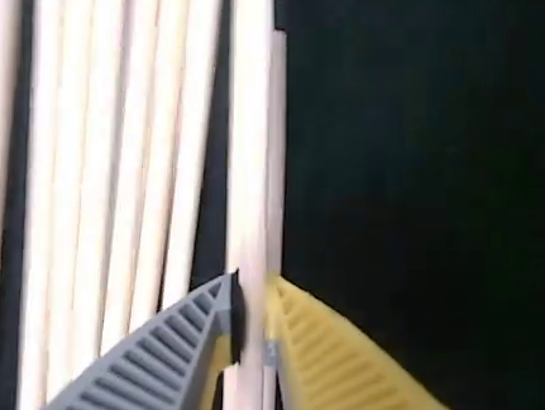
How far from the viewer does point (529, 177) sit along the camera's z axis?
12.3 centimetres

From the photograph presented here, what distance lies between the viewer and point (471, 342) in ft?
0.437

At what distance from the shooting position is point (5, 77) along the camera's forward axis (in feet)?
0.387

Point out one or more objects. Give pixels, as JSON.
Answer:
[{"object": "wooden chopstick", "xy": [249, 133]}]

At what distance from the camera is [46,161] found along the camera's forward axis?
0.404ft

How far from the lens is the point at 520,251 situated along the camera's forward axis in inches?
5.01

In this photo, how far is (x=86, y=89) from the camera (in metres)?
0.120

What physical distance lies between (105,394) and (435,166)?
79 millimetres

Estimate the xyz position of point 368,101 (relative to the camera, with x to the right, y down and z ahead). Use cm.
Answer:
(2.0, -2.1, 11.9)

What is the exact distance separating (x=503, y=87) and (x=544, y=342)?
0.195 feet

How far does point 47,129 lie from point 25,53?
0.052 feet

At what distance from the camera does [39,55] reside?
0.117 meters

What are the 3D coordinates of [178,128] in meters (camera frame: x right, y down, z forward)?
(-0.020, -0.016, 0.122)

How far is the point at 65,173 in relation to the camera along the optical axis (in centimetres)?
12.4

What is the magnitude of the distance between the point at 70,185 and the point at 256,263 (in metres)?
0.044
